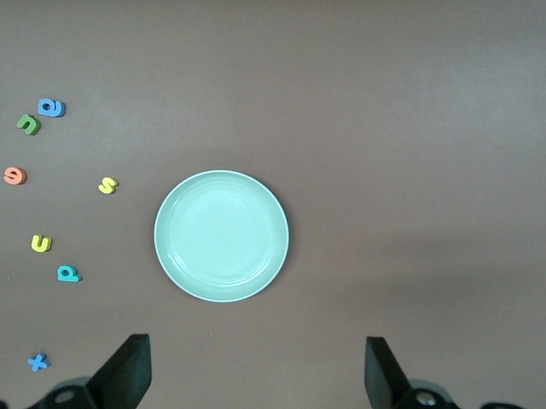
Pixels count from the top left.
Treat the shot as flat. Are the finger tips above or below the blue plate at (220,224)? Below
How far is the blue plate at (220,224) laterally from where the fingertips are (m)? Left 0.084 m
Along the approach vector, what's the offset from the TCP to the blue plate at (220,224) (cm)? 39.9 cm
